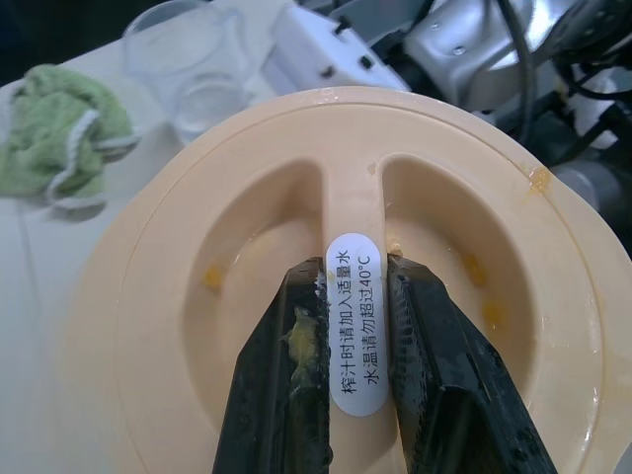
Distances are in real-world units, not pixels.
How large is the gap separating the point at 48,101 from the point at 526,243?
1.510ft

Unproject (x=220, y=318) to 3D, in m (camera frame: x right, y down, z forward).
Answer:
(-0.028, 0.024, 0.114)

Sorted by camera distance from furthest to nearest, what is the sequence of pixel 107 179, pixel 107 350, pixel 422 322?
pixel 107 179
pixel 107 350
pixel 422 322

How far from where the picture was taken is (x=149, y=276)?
0.101m

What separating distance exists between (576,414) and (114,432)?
106 millimetres

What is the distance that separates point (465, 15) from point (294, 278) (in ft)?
0.645

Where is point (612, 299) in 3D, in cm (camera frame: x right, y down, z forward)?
(7.3, 1.6, 9.4)

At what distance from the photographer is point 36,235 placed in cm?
37.3

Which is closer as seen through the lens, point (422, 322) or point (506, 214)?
point (422, 322)

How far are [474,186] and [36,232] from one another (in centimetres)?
41.5

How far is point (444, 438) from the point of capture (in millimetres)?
62

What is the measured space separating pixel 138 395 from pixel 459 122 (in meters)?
0.117

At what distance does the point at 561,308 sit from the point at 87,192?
0.413 metres

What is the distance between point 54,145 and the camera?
0.370 metres

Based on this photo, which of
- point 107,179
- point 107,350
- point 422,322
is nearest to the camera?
point 422,322

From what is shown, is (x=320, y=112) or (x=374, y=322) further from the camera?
(x=320, y=112)

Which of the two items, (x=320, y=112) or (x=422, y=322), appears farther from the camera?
(x=320, y=112)

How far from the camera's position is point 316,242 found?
0.119m

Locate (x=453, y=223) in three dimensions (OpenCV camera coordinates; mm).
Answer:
(41, -4, 116)

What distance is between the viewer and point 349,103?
0.398 ft

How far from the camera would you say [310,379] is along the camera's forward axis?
0.200 feet

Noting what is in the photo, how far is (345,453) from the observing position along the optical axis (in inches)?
3.19

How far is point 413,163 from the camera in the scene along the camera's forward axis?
0.113 metres
